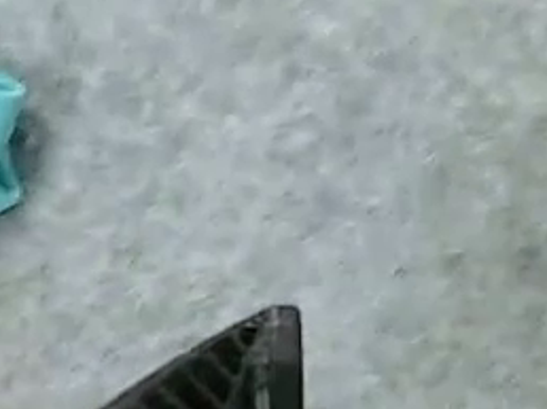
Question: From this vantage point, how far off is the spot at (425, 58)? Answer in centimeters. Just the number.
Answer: 20.1

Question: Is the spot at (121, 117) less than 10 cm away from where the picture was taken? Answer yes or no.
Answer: no

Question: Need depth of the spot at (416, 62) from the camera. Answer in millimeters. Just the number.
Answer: 201

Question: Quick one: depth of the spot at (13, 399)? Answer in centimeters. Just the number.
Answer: 19.9

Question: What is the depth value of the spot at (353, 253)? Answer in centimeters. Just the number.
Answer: 20.2

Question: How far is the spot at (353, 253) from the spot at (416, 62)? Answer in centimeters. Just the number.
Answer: 4.2

